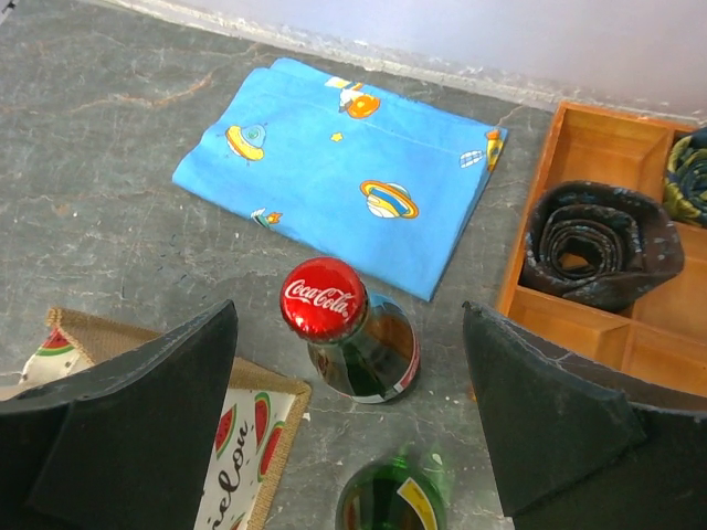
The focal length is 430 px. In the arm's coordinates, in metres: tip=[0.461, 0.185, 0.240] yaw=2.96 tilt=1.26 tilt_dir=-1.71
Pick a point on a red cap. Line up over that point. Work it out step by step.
Red cap: pixel (323, 295)
Where the gripper would land: (348, 315)
Error right in the image ~ -0.004 m
Error up in the image ~ 0.002 m
Image right, in the arm's axes = (cos(yaw), sin(yaw)) = (cos(2.96), sin(2.96)) = (-0.984, 0.181)
Image up, in the arm's axes = (-sin(yaw), cos(yaw)) = (-0.181, -0.984)
Move = error right * image right + error up * image up = -0.004 * (-0.984, 0.181) + 0.002 * (-0.181, -0.984) = (0.004, -0.003) m
Target = tip + move = (0.461, 0.185) + (0.004, -0.003) = (0.465, 0.182) m
Distance to move = sqrt(0.004**2 + (-0.003)**2) = 0.005 m
Lined up already (within 0.02 m)? 0.005 < 0.02, so yes
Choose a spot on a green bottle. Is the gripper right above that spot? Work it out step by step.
Green bottle: pixel (396, 494)
Where the gripper would land: (348, 315)
Error right in the image ~ 0.010 m
Error up in the image ~ -0.068 m
Image right, in the arm's axes = (cos(yaw), sin(yaw)) = (cos(2.96), sin(2.96)) = (-0.984, 0.181)
Image up, in the arm's axes = (-sin(yaw), cos(yaw)) = (-0.181, -0.984)
Move = error right * image right + error up * image up = 0.010 * (-0.984, 0.181) + (-0.068) * (-0.181, -0.984) = (0.002, 0.069) m
Target = tip + move = (0.461, 0.185) + (0.002, 0.069) = (0.463, 0.254) m
Distance to move = sqrt(0.002**2 + 0.069**2) = 0.069 m
Lined up (within 0.02 m)? 0.069 >= 0.02, so no
